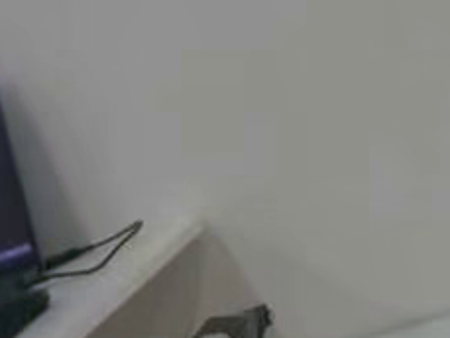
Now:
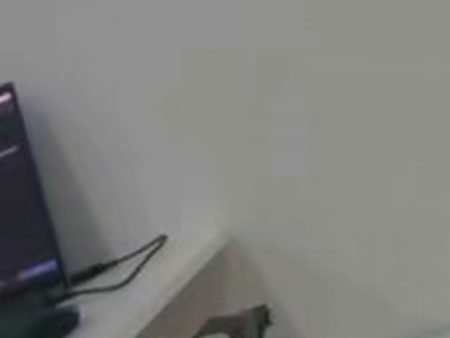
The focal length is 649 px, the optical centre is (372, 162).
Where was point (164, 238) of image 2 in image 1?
[139, 225]
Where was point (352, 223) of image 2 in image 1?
[329, 213]
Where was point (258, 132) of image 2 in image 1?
[236, 121]
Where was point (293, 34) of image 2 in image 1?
[274, 24]
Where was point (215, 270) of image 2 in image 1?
[191, 257]
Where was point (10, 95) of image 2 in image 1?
out of view
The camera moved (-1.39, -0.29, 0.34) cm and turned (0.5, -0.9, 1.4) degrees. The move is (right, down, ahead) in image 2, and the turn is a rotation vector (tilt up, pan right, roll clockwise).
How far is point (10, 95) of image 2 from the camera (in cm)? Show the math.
Match in image 1: out of view, so can't triangulate
Depth ≈ 74.2 cm
